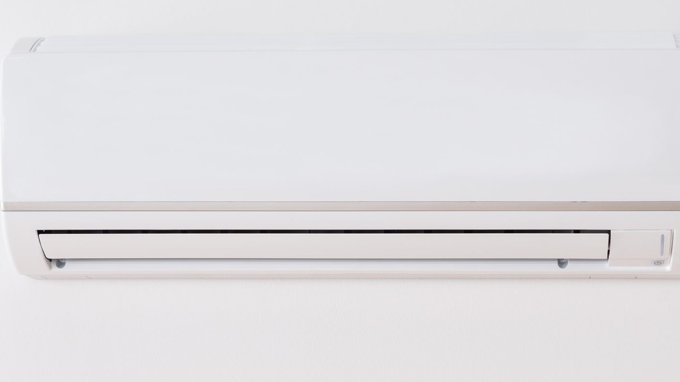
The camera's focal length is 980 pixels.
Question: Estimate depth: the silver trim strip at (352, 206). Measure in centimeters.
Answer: Maybe 112.9 cm.

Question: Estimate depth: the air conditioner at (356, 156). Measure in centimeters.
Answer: Maybe 112.0 cm.

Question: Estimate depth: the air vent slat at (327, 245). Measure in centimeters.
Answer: Maybe 115.7 cm.

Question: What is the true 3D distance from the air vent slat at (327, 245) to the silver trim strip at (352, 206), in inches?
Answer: Estimated: 2.4 in.

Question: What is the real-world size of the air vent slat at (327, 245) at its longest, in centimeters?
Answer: It's 66.7 cm long.

